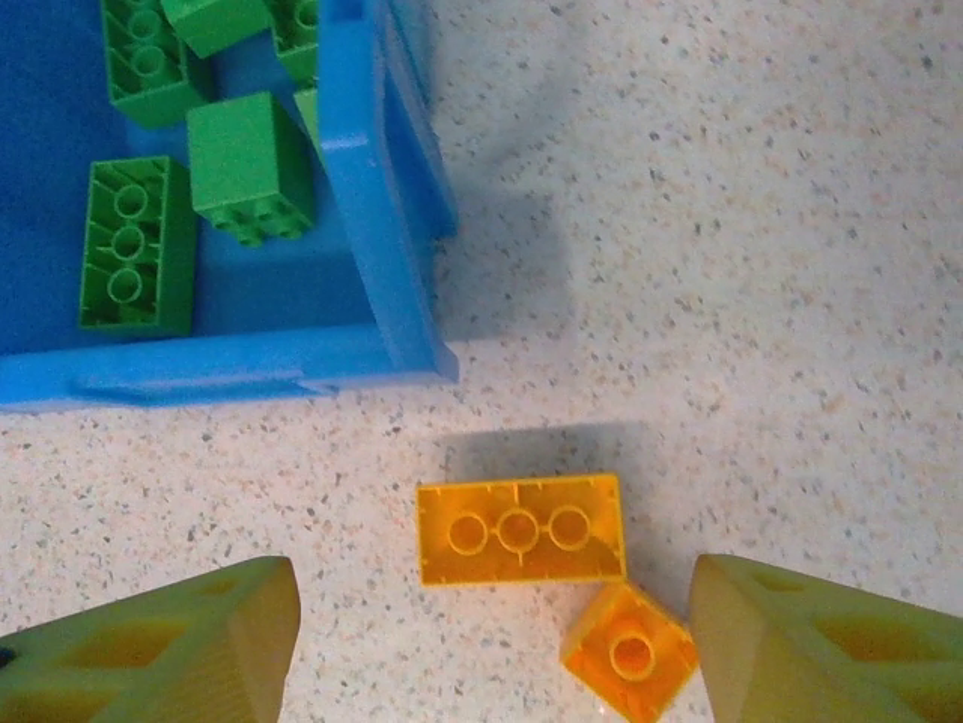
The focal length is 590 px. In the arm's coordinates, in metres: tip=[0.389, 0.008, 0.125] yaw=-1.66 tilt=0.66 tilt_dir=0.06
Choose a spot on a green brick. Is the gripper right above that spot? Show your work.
Green brick: at (142, 222)
Spot straight below the gripper: (525, 534)
Error right in the image ~ -0.138 m
Error up in the image ~ 0.111 m
Image right, in the arm's axes = (cos(yaw), sin(yaw)) = (cos(-1.66), sin(-1.66)) = (-0.089, -0.996)
Image up, in the arm's axes = (-sin(yaw), cos(yaw)) = (0.996, -0.089)
Move = error right * image right + error up * image up = -0.138 * (-0.089, -0.996) + 0.111 * (0.996, -0.089) = (0.123, 0.128) m
Goal = tip + move = (0.389, 0.008) + (0.123, 0.128) = (0.512, 0.136) m
Length of the move = sqrt(0.123**2 + 0.128**2) = 0.178 m
Lined up (within 0.02 m)? 0.178 >= 0.02, so no
